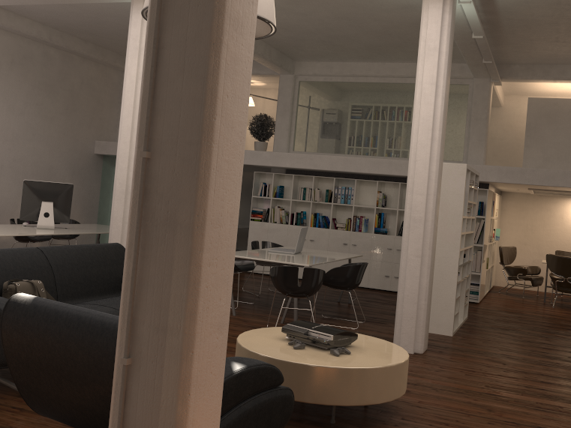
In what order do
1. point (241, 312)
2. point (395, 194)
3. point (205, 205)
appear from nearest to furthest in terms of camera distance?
1. point (205, 205)
2. point (241, 312)
3. point (395, 194)

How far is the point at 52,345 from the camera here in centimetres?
413

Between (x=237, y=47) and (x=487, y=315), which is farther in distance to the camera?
(x=487, y=315)

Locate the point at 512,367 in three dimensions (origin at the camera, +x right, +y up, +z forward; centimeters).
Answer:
(293, -198, 860)

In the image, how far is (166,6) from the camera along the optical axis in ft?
10.0

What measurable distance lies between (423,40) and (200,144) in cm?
670

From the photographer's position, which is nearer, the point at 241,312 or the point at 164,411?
the point at 164,411

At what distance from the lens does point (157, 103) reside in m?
3.07

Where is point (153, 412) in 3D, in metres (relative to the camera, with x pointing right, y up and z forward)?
(-0.59, -0.89, 3.05)

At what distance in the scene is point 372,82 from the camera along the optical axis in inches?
626

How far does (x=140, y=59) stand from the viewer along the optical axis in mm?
10626

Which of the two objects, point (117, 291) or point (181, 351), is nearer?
point (181, 351)

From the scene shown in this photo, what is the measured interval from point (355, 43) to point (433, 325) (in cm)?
645

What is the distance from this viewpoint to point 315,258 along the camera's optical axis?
11152 millimetres

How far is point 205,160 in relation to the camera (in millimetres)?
2994

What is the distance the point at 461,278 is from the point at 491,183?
159 inches

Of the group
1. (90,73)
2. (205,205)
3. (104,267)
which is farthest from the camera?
(90,73)

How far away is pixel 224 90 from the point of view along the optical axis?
306 cm

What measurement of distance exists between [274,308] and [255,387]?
7.14 metres

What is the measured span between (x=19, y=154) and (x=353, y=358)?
1172cm

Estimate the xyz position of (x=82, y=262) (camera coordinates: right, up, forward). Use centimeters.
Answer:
(-241, -58, 799)

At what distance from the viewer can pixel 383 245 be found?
1511 cm

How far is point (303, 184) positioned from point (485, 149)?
14.3ft
